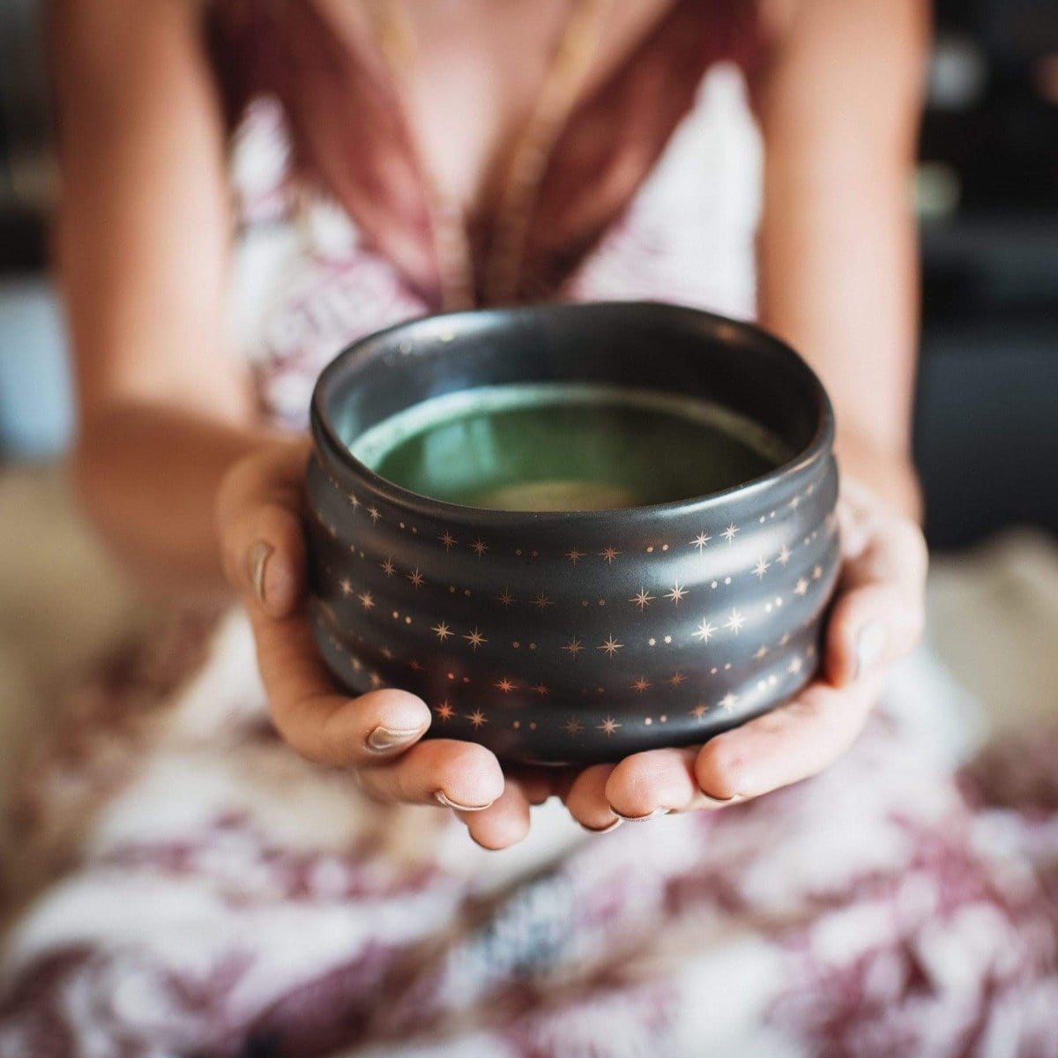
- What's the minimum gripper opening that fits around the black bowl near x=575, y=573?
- Just about 12.1 centimetres.
